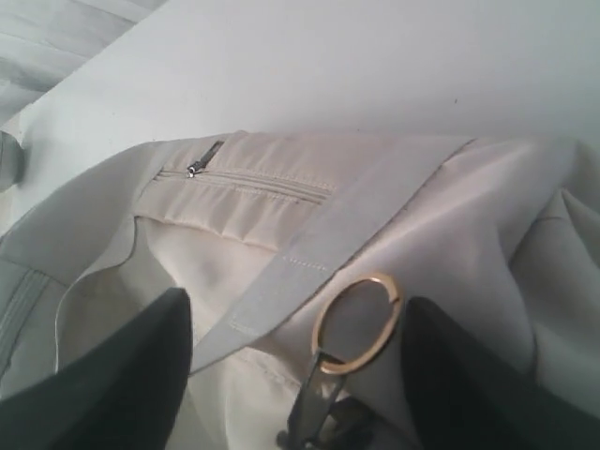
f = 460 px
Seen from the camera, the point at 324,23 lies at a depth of 353 mm.
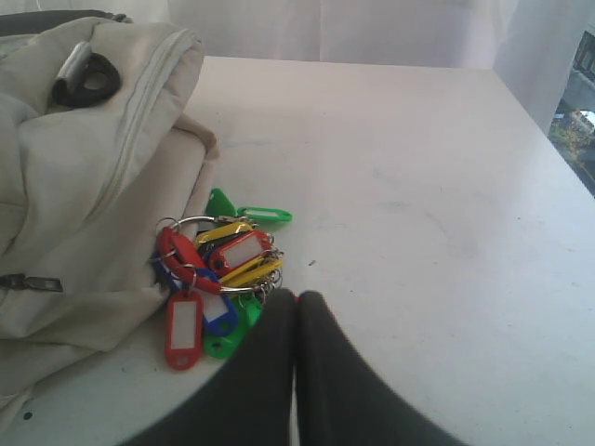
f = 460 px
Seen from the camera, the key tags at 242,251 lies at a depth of 335 mm.
